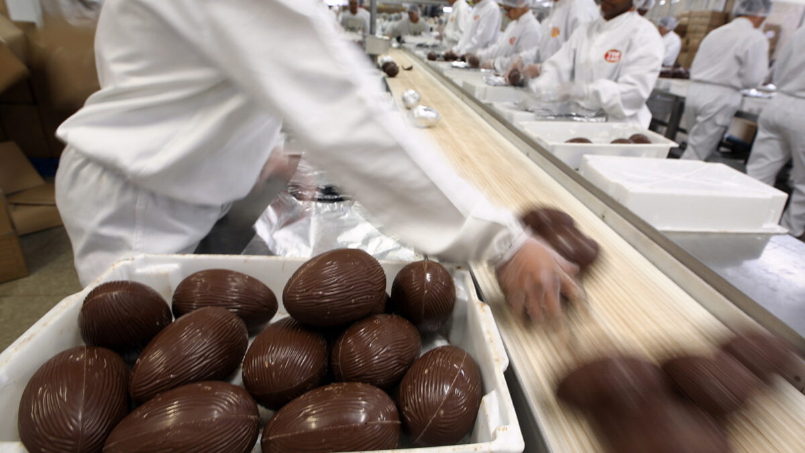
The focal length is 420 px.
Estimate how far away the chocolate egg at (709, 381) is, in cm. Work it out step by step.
Edges: (668, 359), (739, 408)
True size ≈ 10.4 cm
Size in the image = √((739 − 668)² + (408 − 359)²) = 86 px
Depth = focal length × true size ÷ size in the image = 420 × 10.4 ÷ 86 = 50.8 cm
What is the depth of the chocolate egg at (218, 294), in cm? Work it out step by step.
Edges: (176, 288), (278, 309)
True size ≈ 17.0 cm
Size in the image = √((278 − 176)² + (309 − 288)²) = 104 px
Depth = focal length × true size ÷ size in the image = 420 × 17.0 ÷ 104 = 68.7 cm
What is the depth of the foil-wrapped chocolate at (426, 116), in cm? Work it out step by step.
Edges: (408, 115), (440, 115)
True size ≈ 13.3 cm
Size in the image = 440 − 408 = 32 px
Depth = focal length × true size ÷ size in the image = 420 × 13.3 ÷ 32 = 174.6 cm
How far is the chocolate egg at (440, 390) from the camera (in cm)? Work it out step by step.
Edges: (441, 346), (441, 446)
True size ≈ 12.5 cm
Size in the image = 446 − 346 = 100 px
Depth = focal length × true size ÷ size in the image = 420 × 12.5 ÷ 100 = 52.5 cm
